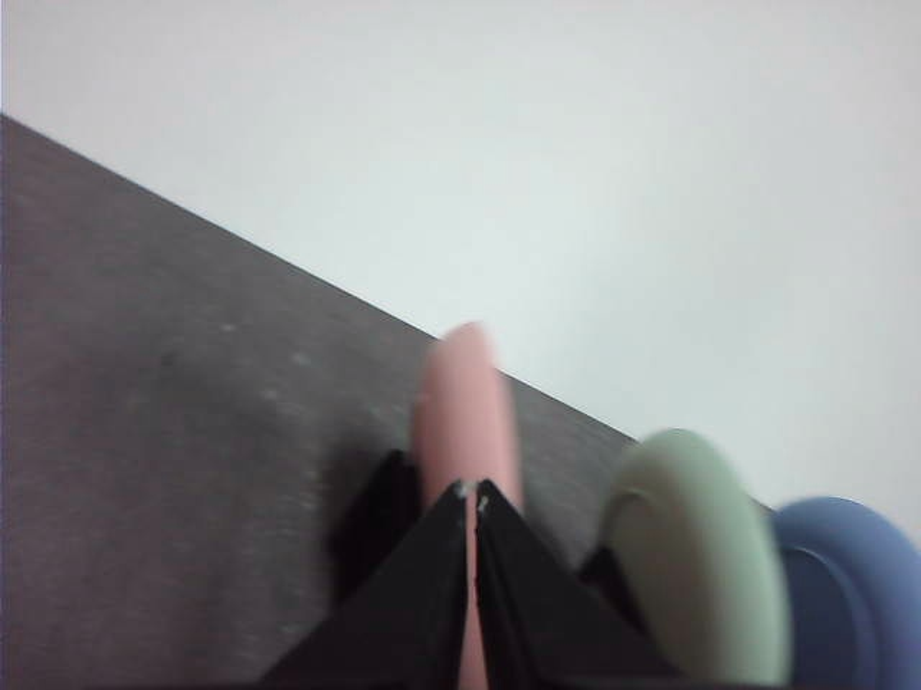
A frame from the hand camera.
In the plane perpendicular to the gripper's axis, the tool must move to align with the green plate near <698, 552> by 4.6 in to the right and 5.8 in down.
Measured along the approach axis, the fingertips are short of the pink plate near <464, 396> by 6.4 in.
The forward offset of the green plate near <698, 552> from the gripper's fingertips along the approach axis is 6.9 in.
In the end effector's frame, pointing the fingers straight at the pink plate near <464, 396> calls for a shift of 0.2 in to the left and 2.1 in down.
